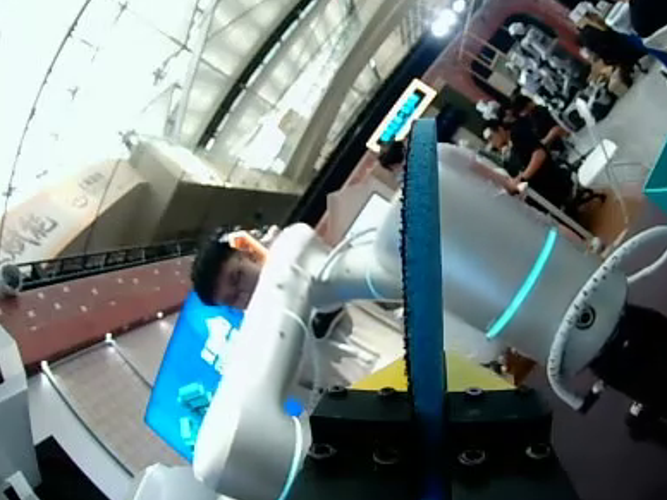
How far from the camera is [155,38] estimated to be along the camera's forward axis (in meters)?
3.770

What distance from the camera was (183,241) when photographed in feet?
17.898

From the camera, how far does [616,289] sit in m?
0.195

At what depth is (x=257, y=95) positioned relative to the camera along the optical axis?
18.759ft

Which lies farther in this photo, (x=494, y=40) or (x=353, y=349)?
(x=494, y=40)

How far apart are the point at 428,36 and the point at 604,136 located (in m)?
4.180

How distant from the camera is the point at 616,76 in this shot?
298.1 centimetres

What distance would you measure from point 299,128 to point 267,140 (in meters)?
0.640

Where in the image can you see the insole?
(422, 294)

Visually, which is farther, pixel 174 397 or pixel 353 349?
pixel 174 397

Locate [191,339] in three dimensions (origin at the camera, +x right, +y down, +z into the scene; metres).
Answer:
(-0.632, 0.384, 1.460)

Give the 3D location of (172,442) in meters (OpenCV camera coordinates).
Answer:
(-0.927, 1.009, 1.609)

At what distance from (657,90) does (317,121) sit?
5.532m

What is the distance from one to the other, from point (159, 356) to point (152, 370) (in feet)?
0.654

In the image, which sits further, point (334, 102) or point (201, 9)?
point (334, 102)

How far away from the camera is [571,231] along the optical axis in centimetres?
210.9

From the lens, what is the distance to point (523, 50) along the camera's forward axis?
3.685m

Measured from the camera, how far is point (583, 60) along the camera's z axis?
3433 millimetres
